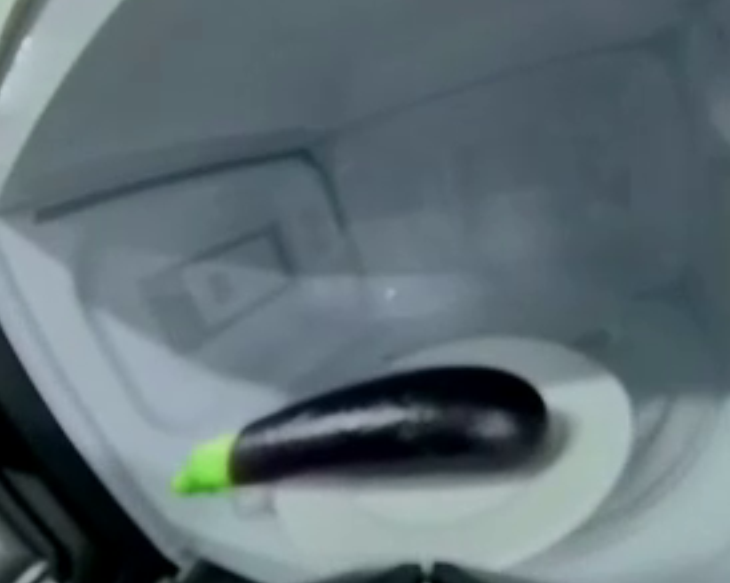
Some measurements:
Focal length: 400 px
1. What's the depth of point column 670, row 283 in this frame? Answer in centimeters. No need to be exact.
about 23 centimeters
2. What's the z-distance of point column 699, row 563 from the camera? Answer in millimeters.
about 71 millimeters
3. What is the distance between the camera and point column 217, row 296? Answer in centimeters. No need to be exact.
about 26 centimeters
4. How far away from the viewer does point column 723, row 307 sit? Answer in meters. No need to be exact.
about 0.15 meters
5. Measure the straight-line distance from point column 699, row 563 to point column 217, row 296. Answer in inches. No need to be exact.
about 11 inches
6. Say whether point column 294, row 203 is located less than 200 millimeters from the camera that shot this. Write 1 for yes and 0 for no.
0
